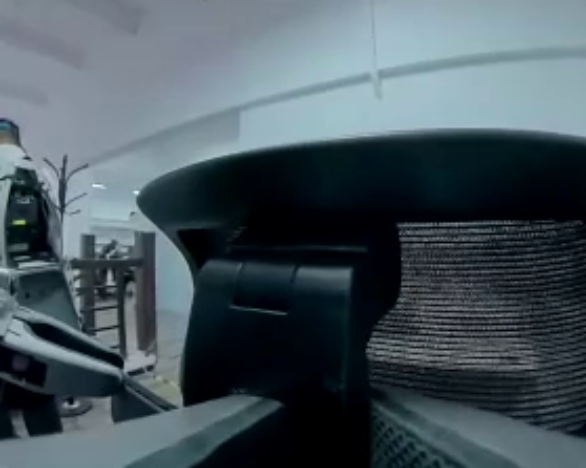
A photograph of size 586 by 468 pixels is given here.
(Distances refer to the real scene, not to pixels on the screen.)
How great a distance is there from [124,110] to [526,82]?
3526mm

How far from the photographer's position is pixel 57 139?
421.9cm

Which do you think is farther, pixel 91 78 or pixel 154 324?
pixel 91 78

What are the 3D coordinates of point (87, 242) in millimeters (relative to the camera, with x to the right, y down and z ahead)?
(-2553, 104, 3626)

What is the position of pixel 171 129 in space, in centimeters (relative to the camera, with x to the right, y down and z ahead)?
(-107.1, -90.8, 263.3)

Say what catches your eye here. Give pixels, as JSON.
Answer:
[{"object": "bar", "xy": [280, 372]}]

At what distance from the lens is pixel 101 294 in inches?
144.81

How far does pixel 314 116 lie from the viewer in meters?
1.920

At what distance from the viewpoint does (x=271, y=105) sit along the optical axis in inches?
82.68

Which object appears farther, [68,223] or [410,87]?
[68,223]

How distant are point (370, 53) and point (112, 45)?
354.2 cm

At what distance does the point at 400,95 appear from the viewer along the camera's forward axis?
5.337ft

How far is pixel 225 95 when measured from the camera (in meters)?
2.286

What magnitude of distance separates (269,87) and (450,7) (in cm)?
124.8

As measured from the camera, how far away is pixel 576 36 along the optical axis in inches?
42.53

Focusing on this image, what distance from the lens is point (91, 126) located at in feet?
11.598

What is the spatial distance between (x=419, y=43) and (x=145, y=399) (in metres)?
1.955

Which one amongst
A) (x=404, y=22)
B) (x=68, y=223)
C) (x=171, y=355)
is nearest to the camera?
(x=404, y=22)
